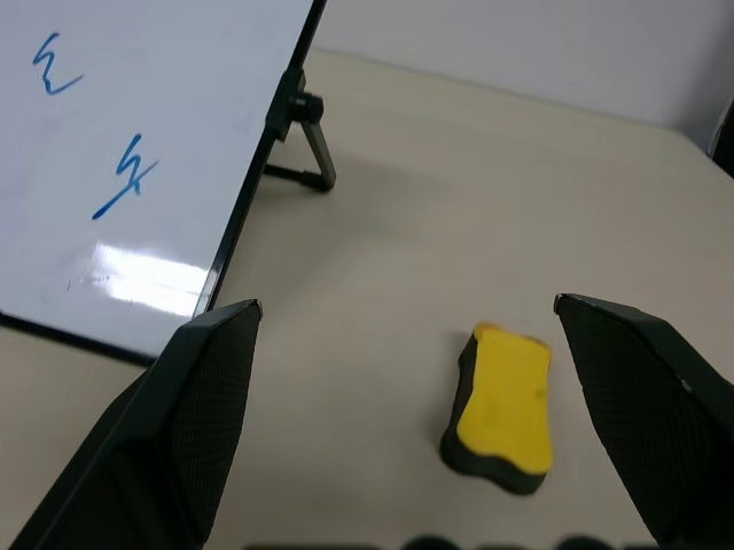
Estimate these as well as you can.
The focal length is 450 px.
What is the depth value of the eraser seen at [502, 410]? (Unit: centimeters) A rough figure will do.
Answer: 20 cm.
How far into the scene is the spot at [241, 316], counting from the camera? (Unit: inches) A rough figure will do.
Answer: 4 in.
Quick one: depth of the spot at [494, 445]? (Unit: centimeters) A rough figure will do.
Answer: 19 cm.
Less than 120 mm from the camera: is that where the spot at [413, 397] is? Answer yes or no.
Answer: No.
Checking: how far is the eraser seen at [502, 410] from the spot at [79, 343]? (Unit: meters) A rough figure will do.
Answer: 0.18 m.
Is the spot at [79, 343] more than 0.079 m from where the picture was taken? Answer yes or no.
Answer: Yes.
